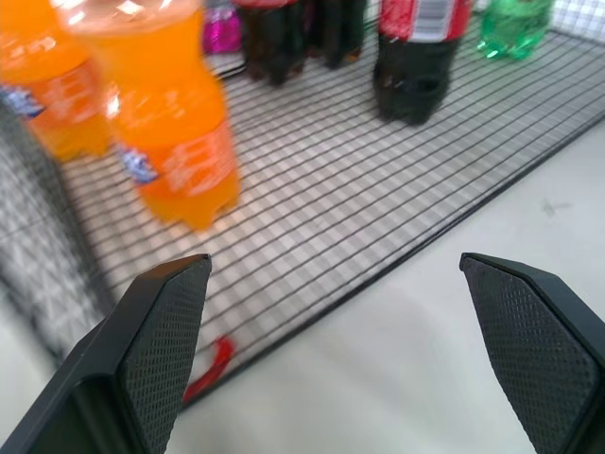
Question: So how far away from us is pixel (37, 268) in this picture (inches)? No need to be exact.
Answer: Around 5in.

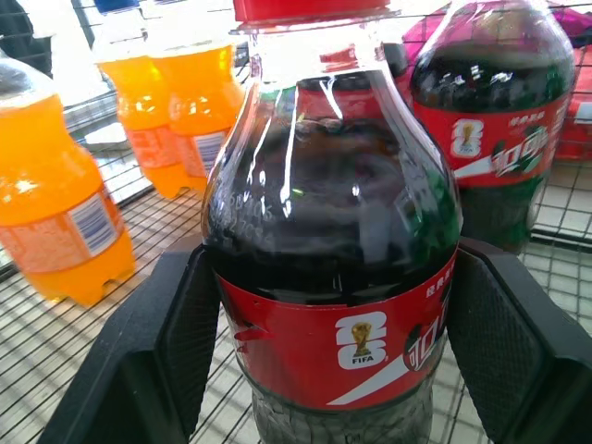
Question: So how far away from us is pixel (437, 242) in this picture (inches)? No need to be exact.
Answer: Around 3in.

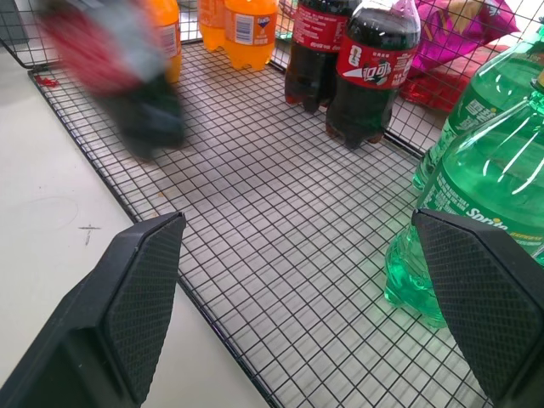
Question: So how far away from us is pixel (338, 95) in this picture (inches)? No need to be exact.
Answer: Around 12in.

